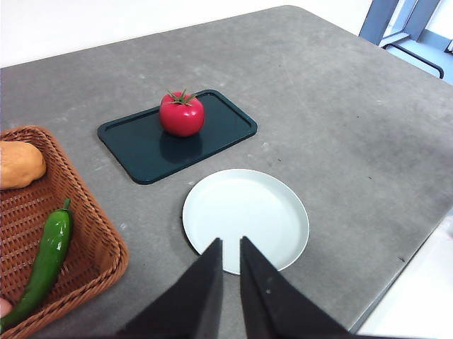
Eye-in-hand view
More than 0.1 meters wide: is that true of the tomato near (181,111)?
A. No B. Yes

A

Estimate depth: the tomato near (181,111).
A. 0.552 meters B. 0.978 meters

A

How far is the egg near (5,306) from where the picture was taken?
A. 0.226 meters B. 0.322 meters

B

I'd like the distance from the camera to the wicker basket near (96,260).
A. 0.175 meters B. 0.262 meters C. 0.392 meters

C

